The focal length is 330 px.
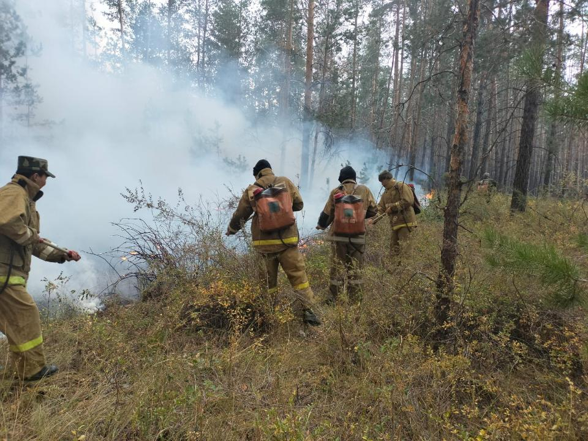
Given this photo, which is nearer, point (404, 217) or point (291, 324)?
point (291, 324)

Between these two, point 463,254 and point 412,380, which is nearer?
point 412,380

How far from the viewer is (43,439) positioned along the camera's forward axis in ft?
5.87

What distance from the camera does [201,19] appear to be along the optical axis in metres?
22.5

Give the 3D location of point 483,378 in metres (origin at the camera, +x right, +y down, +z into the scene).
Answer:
(1.30, 1.08, 2.26)

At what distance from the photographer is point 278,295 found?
373 centimetres

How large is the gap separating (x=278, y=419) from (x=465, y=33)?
324 centimetres

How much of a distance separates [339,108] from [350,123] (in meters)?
2.88

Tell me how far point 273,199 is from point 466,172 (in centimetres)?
1685

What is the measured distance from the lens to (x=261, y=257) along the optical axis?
153 inches

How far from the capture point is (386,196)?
18.4ft

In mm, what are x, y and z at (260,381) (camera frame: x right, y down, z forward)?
(-251, 1191, 2439)

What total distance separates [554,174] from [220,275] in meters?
33.5

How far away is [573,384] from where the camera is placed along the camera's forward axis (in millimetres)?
2096

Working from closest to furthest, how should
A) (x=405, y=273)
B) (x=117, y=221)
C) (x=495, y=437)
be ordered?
1. (x=495, y=437)
2. (x=405, y=273)
3. (x=117, y=221)

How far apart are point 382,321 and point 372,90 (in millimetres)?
25812

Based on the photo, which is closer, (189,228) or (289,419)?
(289,419)

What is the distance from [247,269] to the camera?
4.10 m

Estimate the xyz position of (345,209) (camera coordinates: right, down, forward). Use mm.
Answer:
(659, -138, 4262)

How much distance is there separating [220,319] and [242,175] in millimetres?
11464

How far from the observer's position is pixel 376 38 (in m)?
21.7

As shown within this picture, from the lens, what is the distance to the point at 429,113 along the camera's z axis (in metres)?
24.4

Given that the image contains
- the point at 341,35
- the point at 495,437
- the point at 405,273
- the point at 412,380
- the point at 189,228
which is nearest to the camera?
the point at 495,437
